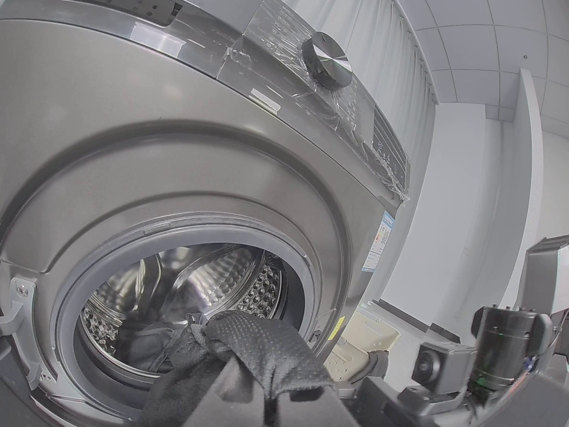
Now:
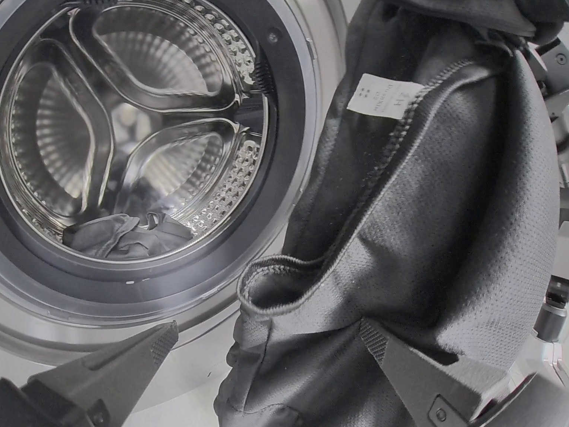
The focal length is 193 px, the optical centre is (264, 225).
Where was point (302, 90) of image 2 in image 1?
[303, 286]
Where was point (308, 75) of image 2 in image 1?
[307, 276]
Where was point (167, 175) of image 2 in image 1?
[204, 282]
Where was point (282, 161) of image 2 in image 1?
[291, 317]
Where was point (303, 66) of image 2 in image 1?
[302, 274]
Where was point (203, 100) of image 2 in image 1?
hidden
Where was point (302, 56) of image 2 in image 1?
[301, 268]
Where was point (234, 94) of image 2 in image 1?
hidden
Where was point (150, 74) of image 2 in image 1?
hidden
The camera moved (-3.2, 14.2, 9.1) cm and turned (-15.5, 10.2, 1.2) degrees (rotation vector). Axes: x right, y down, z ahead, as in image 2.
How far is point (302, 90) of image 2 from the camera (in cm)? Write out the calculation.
In image 1: (303, 286)
Lens distortion: too large to triangulate
Depth by eye ≈ 16.5 cm
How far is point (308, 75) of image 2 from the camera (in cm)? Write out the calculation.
In image 1: (307, 276)
Lens distortion: too large to triangulate
Depth by eye ≈ 15.6 cm
